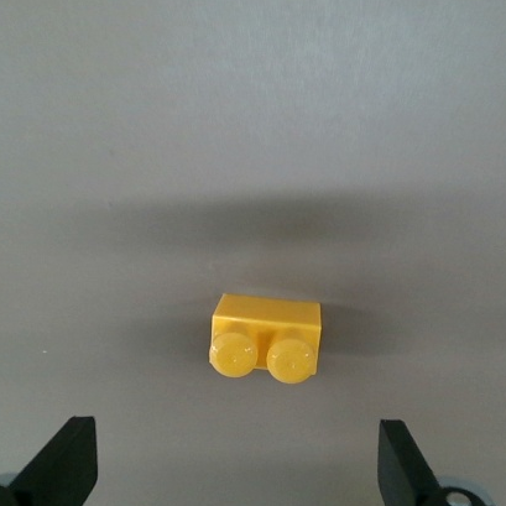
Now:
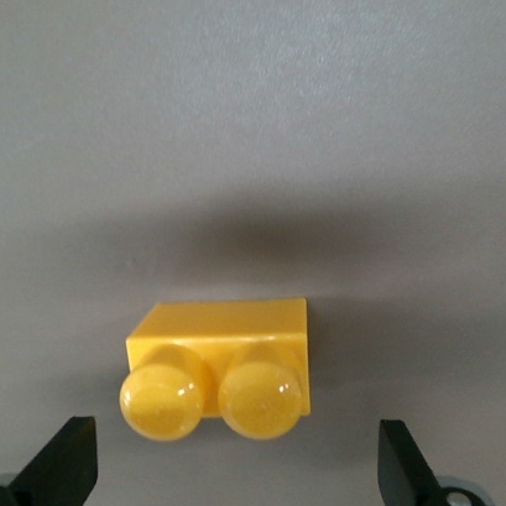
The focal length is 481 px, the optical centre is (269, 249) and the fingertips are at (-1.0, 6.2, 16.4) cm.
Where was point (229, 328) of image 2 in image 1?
[272, 316]
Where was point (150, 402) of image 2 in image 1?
[228, 354]
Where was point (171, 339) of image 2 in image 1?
[238, 319]
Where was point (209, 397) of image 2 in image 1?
[261, 355]
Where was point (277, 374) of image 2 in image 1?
[302, 347]
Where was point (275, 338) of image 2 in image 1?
[300, 326]
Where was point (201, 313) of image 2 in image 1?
[253, 305]
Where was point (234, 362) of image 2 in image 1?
[276, 337]
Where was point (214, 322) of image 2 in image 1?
[263, 311]
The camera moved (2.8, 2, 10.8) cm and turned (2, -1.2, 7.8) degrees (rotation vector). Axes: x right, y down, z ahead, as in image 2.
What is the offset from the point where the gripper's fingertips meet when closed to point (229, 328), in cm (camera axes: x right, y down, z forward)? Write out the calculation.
Same point in image 1: (272, 316)
Lens distortion: small
Corrected for the turn = (272, 316) rotated by (-2, 1.2, -7.8) degrees = (292, 331)
Parallax in x = 292 - 229 = 63 px
Pixels from centre = 292 - 269 = 23 px
Depth = (focal length * move right - pixels from centre * move ahead) / parallax = (481 * 2.8 - 23 * 10.8) / 63 = (1346.8 - 248.4) / 63 = 1098.4 / 63 = 17.4 cm
Right of the camera = (x - centre x) * depth / focal length = (229 - 269) * 17.4 / 481 = -1.4 cm
Down from the camera = (y - centre y) * depth / focal length = (328 - 249) * 17.4 / 481 = 2.9 cm
From the fingertips = (right, down, depth) - fingertips = (-1.4, 2.9, 17.4) - (-1.0, 6.2, 16.4) = (-0.4, -3.3, 1.0) cm
Would closing now pinch that exact spot? no
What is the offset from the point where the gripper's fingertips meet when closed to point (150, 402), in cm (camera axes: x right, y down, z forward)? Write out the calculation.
Same point in image 1: (228, 354)
Lens distortion: small
Corrected for the turn = (228, 354) rotated by (-2, 1.2, -7.8) degrees = (254, 375)
Parallax in x = 254 - 150 = 104 px
Pixels from centre = 254 - 269 = -15 px
Depth = (focal length * move right - pixels from centre * move ahead) / parallax = (481 * 2.8 - (-15) * 10.8) / 104 = (1346.8 - (-162)) / 104 = 1508.8 / 104 = 14.5 cm
Right of the camera = (x - centre x) * depth / focal length = (150 - 269) * 14.5 / 481 = -3.6 cm
Down from the camera = (y - centre y) * depth / focal length = (402 - 249) * 14.5 / 481 = 4.6 cm
From the fingertips = (right, down, depth) - fingertips = (-3.6, 4.6, 14.5) - (-1.0, 6.2, 16.4) = (-2.6, -1.6, -1.9) cm
Would closing now pinch that exact spot? maybe
